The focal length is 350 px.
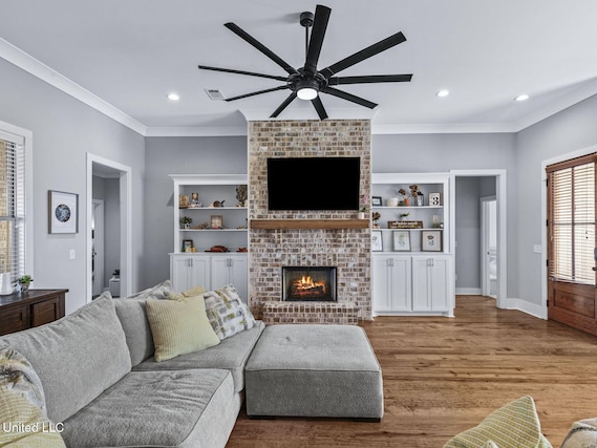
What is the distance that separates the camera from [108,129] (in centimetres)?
465

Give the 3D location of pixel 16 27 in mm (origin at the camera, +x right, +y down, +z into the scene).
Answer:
(-2215, -1543, 2777)

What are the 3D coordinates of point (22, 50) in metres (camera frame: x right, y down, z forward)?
(-2.44, -1.53, 3.12)

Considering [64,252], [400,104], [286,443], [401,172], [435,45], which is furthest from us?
[401,172]

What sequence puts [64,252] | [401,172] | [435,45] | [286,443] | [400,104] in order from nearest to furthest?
[286,443], [435,45], [64,252], [400,104], [401,172]

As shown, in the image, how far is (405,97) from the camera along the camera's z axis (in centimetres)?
422

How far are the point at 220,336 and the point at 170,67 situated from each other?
104 inches

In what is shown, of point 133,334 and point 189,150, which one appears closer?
point 133,334

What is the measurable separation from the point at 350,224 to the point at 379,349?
167 centimetres

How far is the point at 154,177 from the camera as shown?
564 cm

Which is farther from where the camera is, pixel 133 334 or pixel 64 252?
pixel 64 252

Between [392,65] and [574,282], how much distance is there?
11.3 feet

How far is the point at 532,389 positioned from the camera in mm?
2667

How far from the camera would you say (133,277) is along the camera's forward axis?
5315 mm

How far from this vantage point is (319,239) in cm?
475

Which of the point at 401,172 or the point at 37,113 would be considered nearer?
the point at 37,113

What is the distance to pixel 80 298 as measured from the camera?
4.05 meters

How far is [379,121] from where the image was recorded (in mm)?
5195

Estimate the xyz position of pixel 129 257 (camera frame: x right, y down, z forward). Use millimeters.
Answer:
(-2501, 497, 5198)

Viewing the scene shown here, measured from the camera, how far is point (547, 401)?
2.50 metres

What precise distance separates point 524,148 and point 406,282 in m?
2.70

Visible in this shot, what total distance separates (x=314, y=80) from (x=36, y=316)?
2826 mm

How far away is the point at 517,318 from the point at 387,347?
7.86 ft
